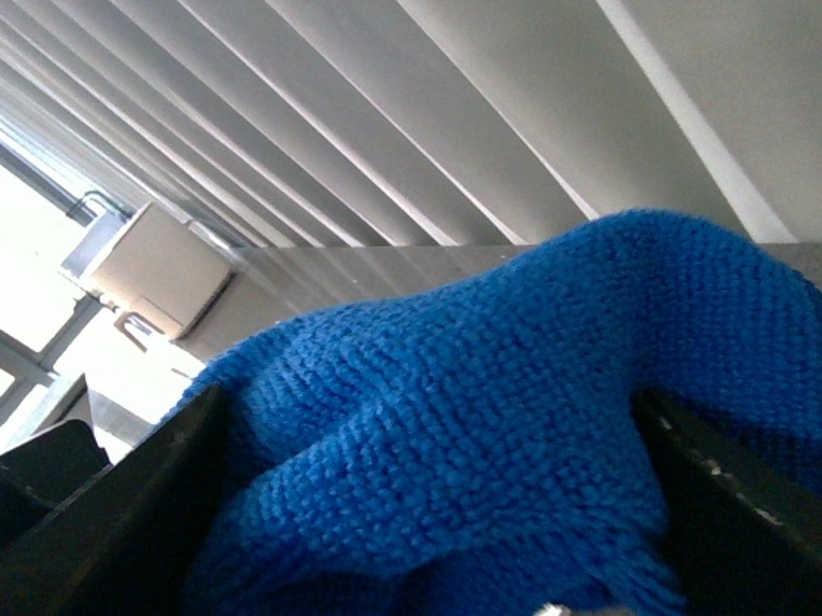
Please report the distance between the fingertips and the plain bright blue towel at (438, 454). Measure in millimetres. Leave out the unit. 31
